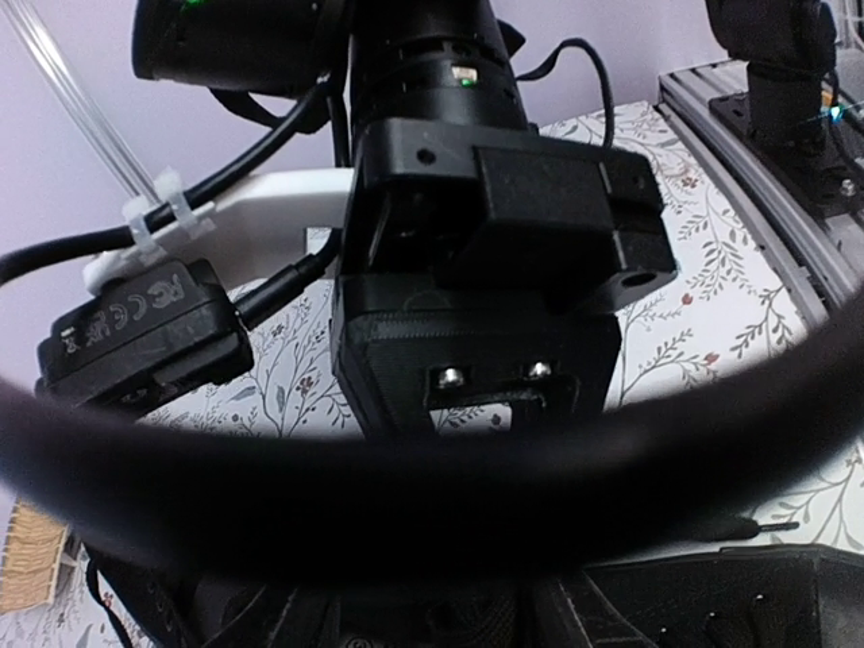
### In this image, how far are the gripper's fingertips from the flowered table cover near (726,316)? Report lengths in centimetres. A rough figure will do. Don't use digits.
twenty-one centimetres

